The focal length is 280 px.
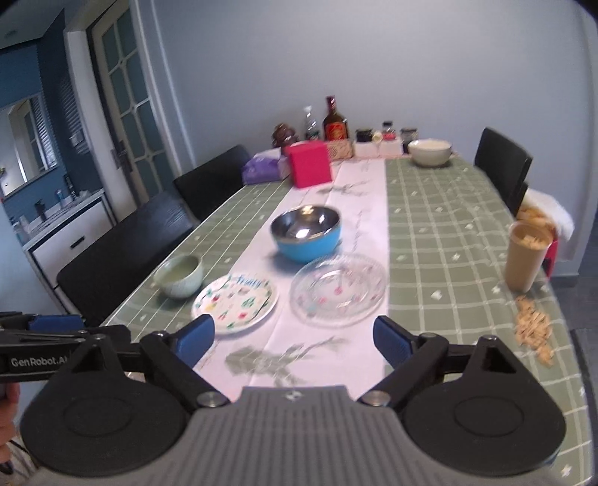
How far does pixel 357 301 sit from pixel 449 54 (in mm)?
1034

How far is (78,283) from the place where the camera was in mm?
450

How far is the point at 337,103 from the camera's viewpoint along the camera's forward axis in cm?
101.1

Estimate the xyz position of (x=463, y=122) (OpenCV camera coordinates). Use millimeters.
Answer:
(676, -516, 890)

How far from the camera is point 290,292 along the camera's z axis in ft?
1.475

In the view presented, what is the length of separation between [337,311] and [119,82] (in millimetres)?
2021

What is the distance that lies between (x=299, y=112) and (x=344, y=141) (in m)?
0.237

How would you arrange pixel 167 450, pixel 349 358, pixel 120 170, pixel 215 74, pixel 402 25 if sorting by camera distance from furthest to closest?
pixel 120 170 > pixel 215 74 > pixel 402 25 > pixel 349 358 > pixel 167 450

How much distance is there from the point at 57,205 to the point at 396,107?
2.494m

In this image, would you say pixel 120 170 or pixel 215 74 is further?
pixel 120 170

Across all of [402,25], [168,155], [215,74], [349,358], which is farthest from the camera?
[168,155]

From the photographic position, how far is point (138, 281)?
23.18 inches

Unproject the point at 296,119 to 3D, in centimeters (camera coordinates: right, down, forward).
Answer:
(0.7, -55.7, 110.0)

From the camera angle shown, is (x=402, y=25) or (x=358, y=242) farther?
(x=402, y=25)

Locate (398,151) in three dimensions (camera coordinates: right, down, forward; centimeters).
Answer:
(39.3, -37.7, 96.2)

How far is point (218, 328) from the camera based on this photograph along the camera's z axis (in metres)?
0.399

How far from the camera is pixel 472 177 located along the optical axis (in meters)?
0.690

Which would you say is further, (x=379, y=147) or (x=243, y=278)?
(x=379, y=147)

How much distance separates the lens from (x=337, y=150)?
1.031m

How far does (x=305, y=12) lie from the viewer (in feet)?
2.682

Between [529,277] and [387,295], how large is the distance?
0.750 feet

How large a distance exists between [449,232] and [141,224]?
72.5cm

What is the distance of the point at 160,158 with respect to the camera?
5.260ft
